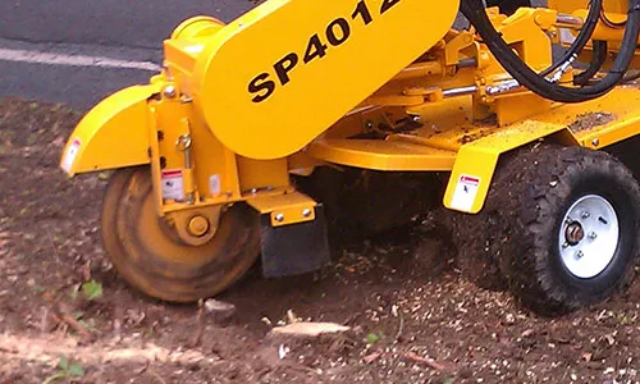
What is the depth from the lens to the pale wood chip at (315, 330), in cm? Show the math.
Edges: (271, 329), (350, 329)
Physical size across the view ~ 26.1 cm
Apparent size = 350 - 271 = 79 px
Focal length ~ 1140 px
Depth = focal length * physical size / apparent size = 1140 * 26.1 / 79 = 376.6 cm
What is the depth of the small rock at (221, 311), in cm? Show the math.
Edges: (204, 310), (236, 310)
Physical size across the view ~ 11.0 cm
Apparent size = 236 - 204 = 32 px
Depth = focal length * physical size / apparent size = 1140 * 11.0 / 32 = 391.9 cm
